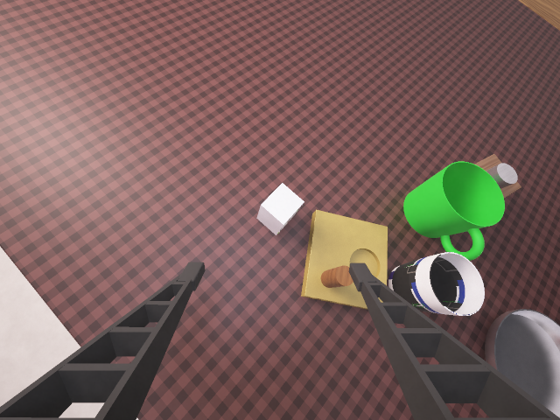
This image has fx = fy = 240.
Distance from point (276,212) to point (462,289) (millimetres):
207
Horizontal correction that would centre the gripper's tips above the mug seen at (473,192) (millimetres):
242
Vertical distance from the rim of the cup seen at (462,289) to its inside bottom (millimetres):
69
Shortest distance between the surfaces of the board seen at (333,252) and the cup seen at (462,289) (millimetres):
10
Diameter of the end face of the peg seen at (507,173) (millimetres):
28
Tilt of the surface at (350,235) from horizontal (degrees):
0
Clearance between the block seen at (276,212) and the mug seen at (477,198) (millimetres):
149
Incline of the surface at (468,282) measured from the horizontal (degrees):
89
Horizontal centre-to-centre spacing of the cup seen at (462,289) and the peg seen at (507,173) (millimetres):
173
